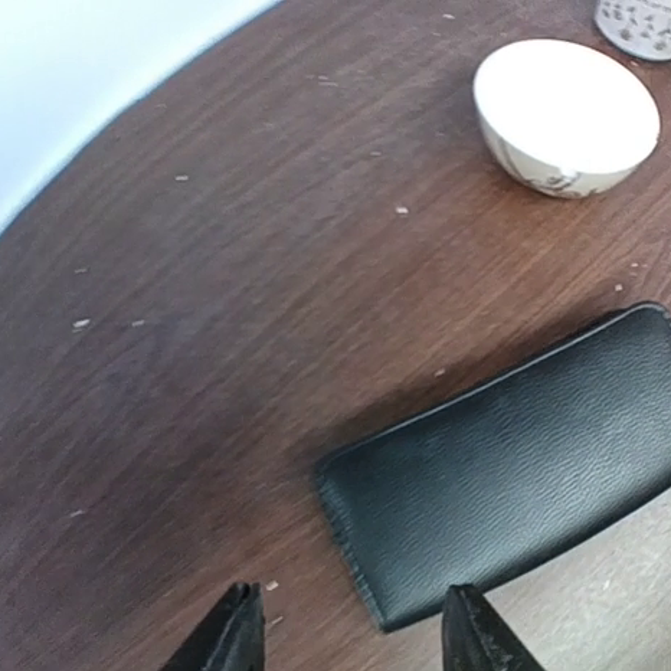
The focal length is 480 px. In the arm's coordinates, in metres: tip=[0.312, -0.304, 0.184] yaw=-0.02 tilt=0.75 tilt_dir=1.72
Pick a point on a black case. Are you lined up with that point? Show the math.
Black case: pixel (481, 487)
Where the gripper would land, going straight down: (398, 550)
Offset right in the image ≈ 0.042 m
Offset up in the image ≈ 0.031 m
Image right, in the arm's axes = (cos(yaw), sin(yaw)) = (cos(-0.02), sin(-0.02)) = (1.000, -0.020)
Image up, in the arm's axes = (-sin(yaw), cos(yaw)) = (0.020, 1.000)
Move = offset right × image right + offset up × image up = 0.042 × (1.000, -0.020) + 0.031 × (0.020, 1.000) = (0.043, 0.030) m
New position = tip + move = (0.312, -0.304) + (0.043, 0.030) = (0.355, -0.274) m
Distance to move = √(0.043² + 0.030²) = 0.052 m
Lined up (within 0.02 m)? 0.052 ≥ 0.02, so no
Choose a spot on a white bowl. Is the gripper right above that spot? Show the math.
White bowl: pixel (570, 125)
Where the gripper would land, going straight down: (398, 550)
Offset right in the image ≈ 0.111 m
Offset up in the image ≈ 0.223 m
Image right, in the arm's axes = (cos(yaw), sin(yaw)) = (cos(-0.02), sin(-0.02)) = (1.000, -0.020)
Image up, in the arm's axes = (-sin(yaw), cos(yaw)) = (0.020, 1.000)
Move = offset right × image right + offset up × image up = 0.111 × (1.000, -0.020) + 0.223 × (0.020, 1.000) = (0.115, 0.221) m
New position = tip + move = (0.312, -0.304) + (0.115, 0.221) = (0.427, -0.083) m
Distance to move = √(0.115² + 0.221²) = 0.249 m
Lined up (within 0.02 m)? 0.249 ≥ 0.02, so no
